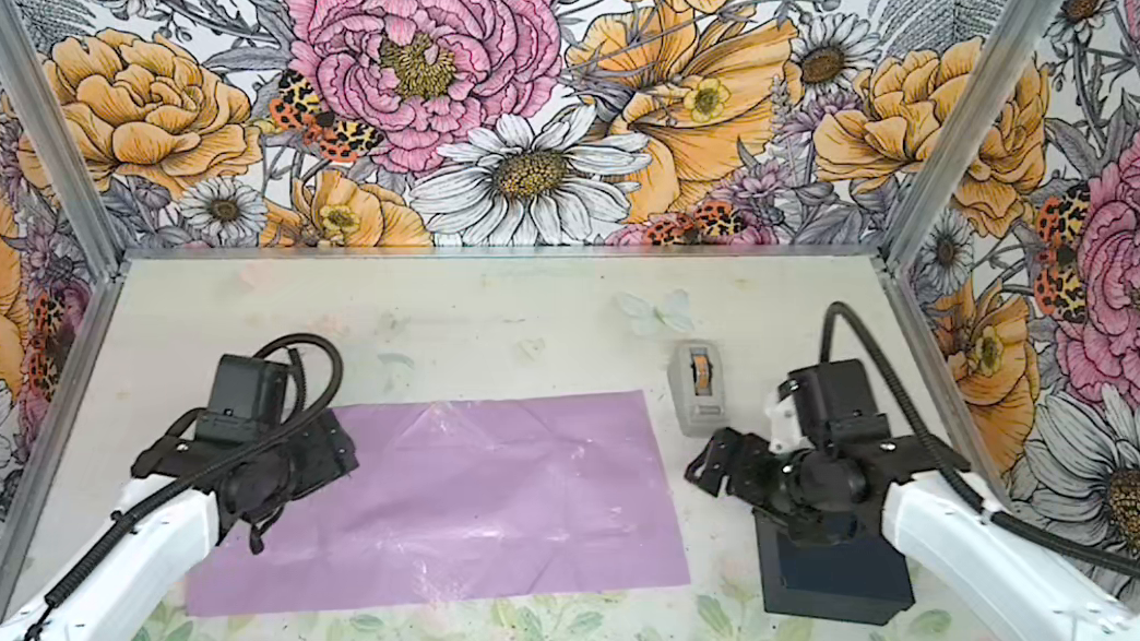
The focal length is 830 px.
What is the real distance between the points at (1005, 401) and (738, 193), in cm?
43.9
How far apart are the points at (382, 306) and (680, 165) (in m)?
0.467
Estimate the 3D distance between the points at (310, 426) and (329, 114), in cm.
49.2
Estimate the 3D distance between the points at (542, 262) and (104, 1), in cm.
67.6
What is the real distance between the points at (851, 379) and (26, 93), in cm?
100.0
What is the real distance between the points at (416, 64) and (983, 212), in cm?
76.9
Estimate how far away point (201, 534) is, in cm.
58.1
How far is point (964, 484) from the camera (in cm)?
56.5
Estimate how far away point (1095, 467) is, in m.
0.899
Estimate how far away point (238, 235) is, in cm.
127.5
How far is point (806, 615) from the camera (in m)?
0.884
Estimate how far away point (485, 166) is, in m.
1.169
